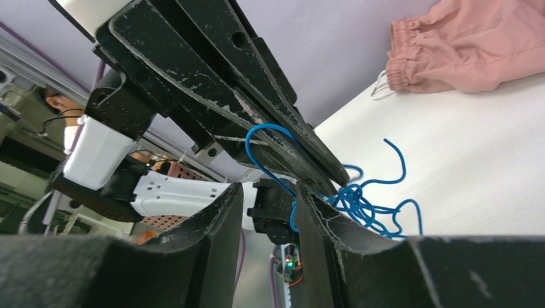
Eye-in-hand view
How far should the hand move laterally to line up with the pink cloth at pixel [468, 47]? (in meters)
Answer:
From here, 0.297 m to the right.
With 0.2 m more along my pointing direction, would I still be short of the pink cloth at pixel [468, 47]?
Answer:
yes
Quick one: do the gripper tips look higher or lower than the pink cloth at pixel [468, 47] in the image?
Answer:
In the image, the gripper tips appear lower than the pink cloth at pixel [468, 47].
